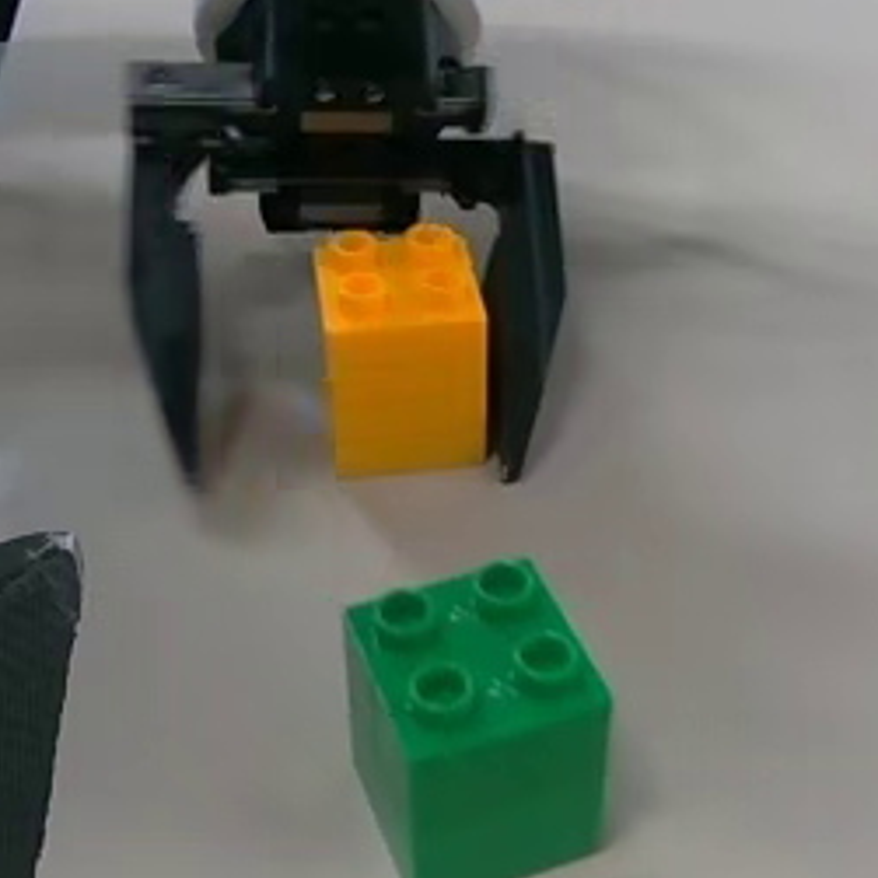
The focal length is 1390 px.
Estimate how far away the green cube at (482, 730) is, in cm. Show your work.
Real size ~ 4.5 cm
Endpoints: (433, 581), (531, 876)
Apparent size = sqrt((531 - 433)**2 + (876 - 581)**2) = 311 px
Distance from the camera = focal length * real size / apparent size = 1390 * 4.5 / 311 = 20.1 cm
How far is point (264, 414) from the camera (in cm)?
29.0
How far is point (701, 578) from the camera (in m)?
0.248
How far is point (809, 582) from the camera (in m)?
0.247
